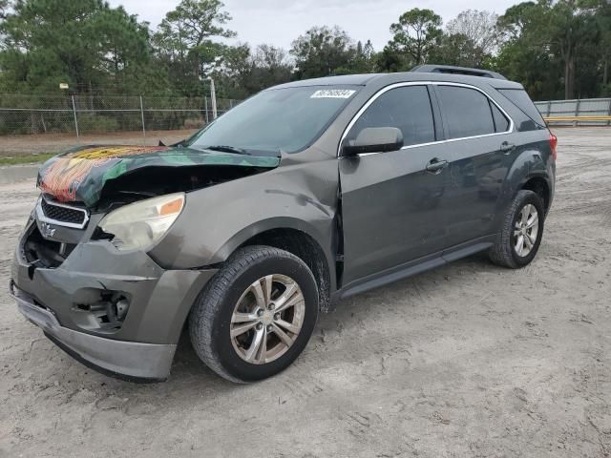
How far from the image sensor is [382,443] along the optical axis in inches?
92.9

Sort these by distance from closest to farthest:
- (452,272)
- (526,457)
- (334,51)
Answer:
(526,457) < (452,272) < (334,51)

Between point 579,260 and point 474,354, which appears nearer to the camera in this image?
point 474,354

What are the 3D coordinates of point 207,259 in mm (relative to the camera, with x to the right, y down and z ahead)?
(-481, 148, 2500)

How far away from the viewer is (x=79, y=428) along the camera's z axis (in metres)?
2.49

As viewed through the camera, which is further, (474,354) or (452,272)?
(452,272)

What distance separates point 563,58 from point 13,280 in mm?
60107

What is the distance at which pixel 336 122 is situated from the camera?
128 inches

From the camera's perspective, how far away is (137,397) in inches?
109

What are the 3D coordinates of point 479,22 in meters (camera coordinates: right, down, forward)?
(21.38, -25.36, 62.44)

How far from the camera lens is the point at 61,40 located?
26922mm

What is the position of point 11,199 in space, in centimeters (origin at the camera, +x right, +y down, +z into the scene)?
(-502, -50, 871)

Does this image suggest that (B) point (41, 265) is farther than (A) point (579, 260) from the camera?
No

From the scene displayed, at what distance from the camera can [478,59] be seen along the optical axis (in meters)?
61.0

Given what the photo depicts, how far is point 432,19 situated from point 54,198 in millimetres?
68912

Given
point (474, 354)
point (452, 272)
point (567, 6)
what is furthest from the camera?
point (567, 6)

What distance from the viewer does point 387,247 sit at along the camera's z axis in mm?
3406

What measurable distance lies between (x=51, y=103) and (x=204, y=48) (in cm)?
3160

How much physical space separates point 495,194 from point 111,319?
10.4 feet

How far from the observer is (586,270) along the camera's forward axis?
4.67 meters

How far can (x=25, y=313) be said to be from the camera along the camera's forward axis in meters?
2.79

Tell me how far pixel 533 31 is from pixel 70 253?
201 ft

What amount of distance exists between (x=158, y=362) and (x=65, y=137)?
2082 centimetres
